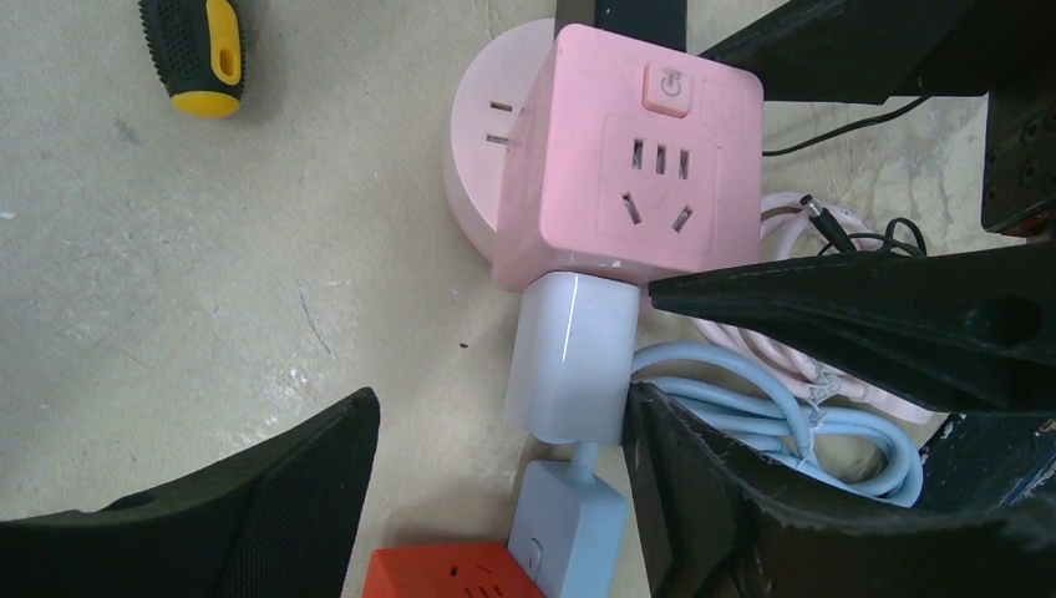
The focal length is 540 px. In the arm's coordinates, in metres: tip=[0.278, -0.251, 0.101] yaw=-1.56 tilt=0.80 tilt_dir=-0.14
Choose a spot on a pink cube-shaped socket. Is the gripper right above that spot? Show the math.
Pink cube-shaped socket: pixel (631, 175)
Spot straight below the gripper: (507, 391)
Error right in the image ≈ 0.028 m
Error up in the image ≈ 0.058 m
Image right, in the arm's axes = (cos(yaw), sin(yaw)) = (cos(-1.56), sin(-1.56)) = (0.011, -1.000)
Image up, in the arm's axes = (-sin(yaw), cos(yaw)) = (1.000, 0.011)
Move = error right × image right + error up × image up = 0.028 × (0.011, -1.000) + 0.058 × (1.000, 0.011) = (0.058, -0.027) m
Target = tip + move = (0.278, -0.251) + (0.058, -0.027) = (0.336, -0.278) m
Distance to move = √(0.058² + (-0.027)²) = 0.064 m
Lined up (within 0.02 m)? 0.064 ≥ 0.02, so no
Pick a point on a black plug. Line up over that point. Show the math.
Black plug: pixel (823, 221)
Spot straight below the gripper: (507, 391)
Error right in the image ≈ 0.154 m
Error up in the image ≈ 0.058 m
Image right, in the arm's axes = (cos(yaw), sin(yaw)) = (cos(-1.56), sin(-1.56)) = (0.011, -1.000)
Image up, in the arm's axes = (-sin(yaw), cos(yaw)) = (1.000, 0.011)
Move = error right × image right + error up × image up = 0.154 × (0.011, -1.000) + 0.058 × (1.000, 0.011) = (0.060, -0.153) m
Target = tip + move = (0.278, -0.251) + (0.060, -0.153) = (0.338, -0.404) m
Distance to move = √(0.060² + (-0.153)²) = 0.164 m
Lined up before the move (within 0.02 m)? 0.164 ≥ 0.02, so no
